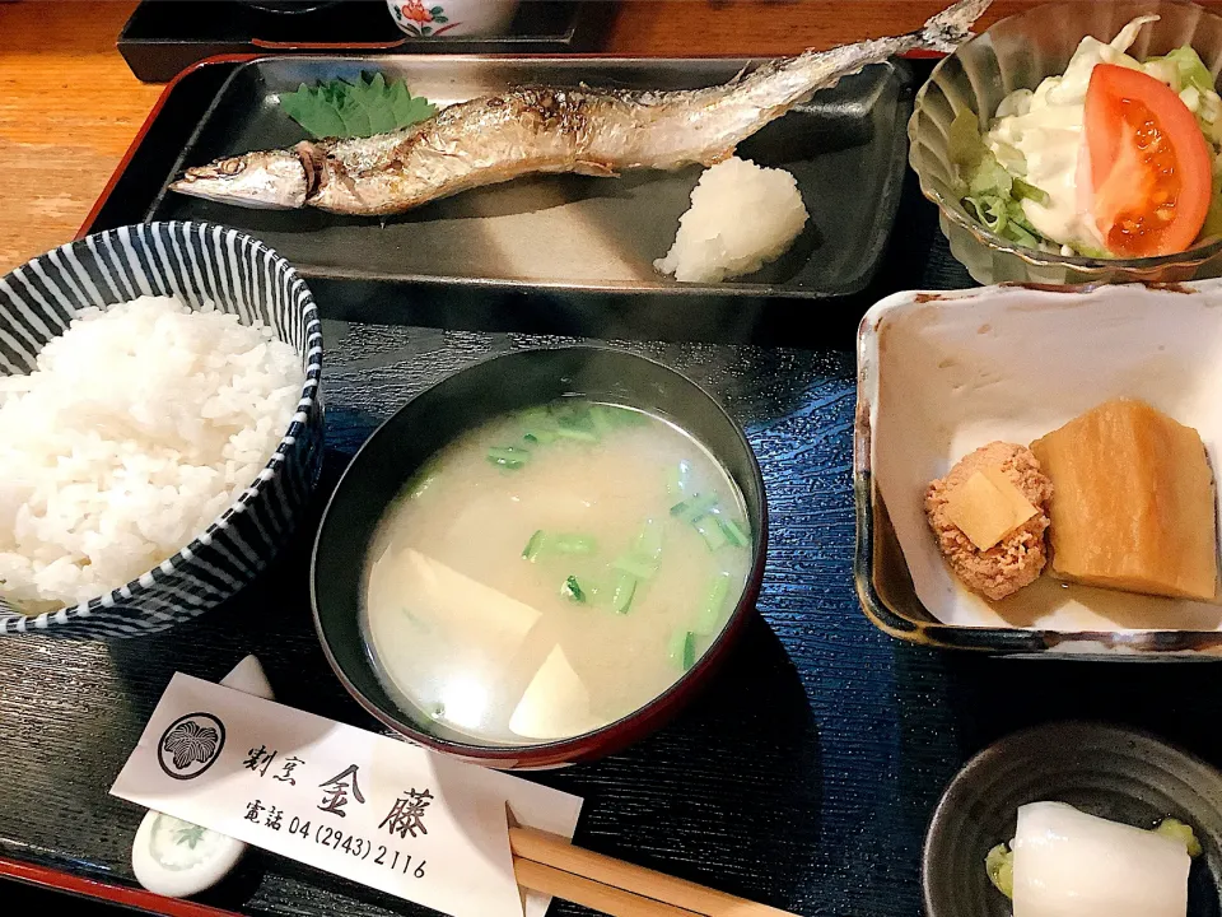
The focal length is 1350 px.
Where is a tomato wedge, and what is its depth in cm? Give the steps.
Location: (1144, 163)
Edges: (1119, 66), (1165, 252)
Span in pixels = √((1165 - 1119)² + (252 - 66)²) = 192 px
True span ≈ 5.6 cm
Distance from the camera = focal length · true span / span in pixels = 1350 · 5.6 / 192 = 39.4 cm
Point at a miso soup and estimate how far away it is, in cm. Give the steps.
Location: (554, 575)
Edges: (374, 666), (730, 479)
Span in pixels = √((730 - 374)² + (666 - 479)²) = 402 px
True span ≈ 10.6 cm
Distance from the camera = focal length · true span / span in pixels = 1350 · 10.6 / 402 = 35.6 cm
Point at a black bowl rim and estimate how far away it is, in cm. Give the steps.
Location: (619, 726)
Edges: (401, 734), (760, 470)
Span in pixels = √((760 - 401)² + (734 - 470)²) = 446 px
True span ≈ 10.2 cm
Distance from the camera = focal length · true span / span in pixels = 1350 · 10.2 / 446 = 30.9 cm
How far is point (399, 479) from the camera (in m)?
0.377
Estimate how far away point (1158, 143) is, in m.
0.397
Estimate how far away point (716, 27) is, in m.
0.547
